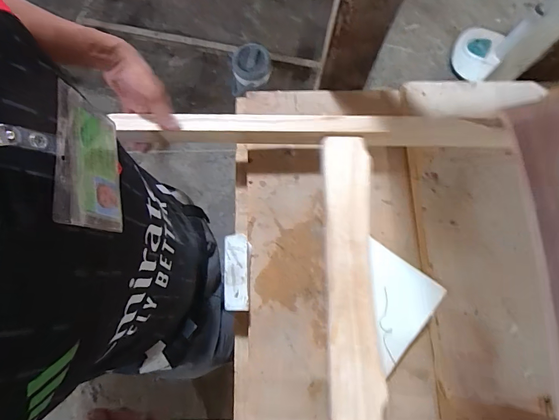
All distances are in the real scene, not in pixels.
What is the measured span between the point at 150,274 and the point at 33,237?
0.614ft

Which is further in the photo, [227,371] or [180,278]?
[227,371]

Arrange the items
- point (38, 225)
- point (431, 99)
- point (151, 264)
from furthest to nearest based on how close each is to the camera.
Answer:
point (431, 99)
point (151, 264)
point (38, 225)

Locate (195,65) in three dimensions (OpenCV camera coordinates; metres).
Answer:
(-0.401, -0.691, 1.701)

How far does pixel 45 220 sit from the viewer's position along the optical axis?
0.241m

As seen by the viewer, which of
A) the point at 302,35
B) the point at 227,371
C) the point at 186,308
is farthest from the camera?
the point at 302,35

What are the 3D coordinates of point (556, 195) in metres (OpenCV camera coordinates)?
(0.317, -0.017, 0.407)

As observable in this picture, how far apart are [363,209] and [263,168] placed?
22.0cm

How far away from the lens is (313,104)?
727mm

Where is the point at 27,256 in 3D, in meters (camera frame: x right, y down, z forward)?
(-0.163, 0.030, 0.230)

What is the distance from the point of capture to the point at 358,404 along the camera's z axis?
504mm

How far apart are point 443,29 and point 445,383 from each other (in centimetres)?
184.8

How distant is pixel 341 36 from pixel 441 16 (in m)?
1.589

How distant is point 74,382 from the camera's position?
305 mm

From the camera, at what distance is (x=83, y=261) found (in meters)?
0.280

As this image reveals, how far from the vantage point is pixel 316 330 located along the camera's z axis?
23.69 inches

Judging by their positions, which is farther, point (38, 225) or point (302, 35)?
point (302, 35)

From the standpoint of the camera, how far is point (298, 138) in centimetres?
61.9

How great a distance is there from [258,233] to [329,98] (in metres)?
0.315

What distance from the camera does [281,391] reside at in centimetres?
58.0

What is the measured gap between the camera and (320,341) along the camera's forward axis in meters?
0.600

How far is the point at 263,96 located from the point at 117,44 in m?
0.282
